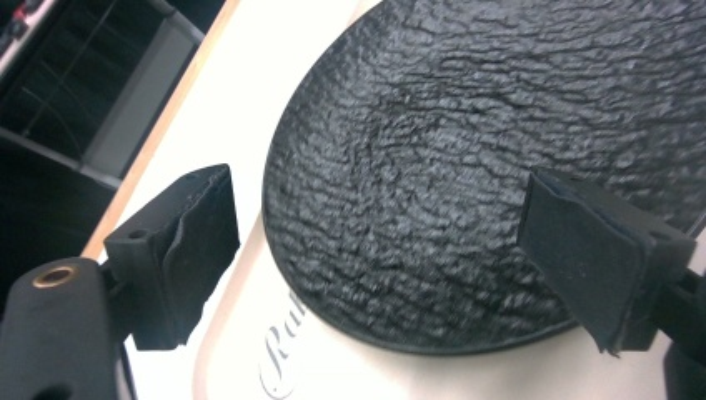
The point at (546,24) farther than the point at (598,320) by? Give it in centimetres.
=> Looks like 10.7 cm.
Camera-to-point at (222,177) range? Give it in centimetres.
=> Looks like 9.1 cm.
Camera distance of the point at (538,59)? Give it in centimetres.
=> Roughly 17.3 cm from the viewpoint.
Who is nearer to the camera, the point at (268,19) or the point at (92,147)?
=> The point at (268,19) is nearer.
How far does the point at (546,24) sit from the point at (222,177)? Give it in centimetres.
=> 18.0 cm
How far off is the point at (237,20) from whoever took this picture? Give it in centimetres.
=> 42.7 cm, roughly.
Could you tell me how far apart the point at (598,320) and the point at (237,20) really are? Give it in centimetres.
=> About 46.5 cm, straight-line.
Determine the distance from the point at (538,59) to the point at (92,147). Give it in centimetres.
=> That's roughly 159.9 cm.
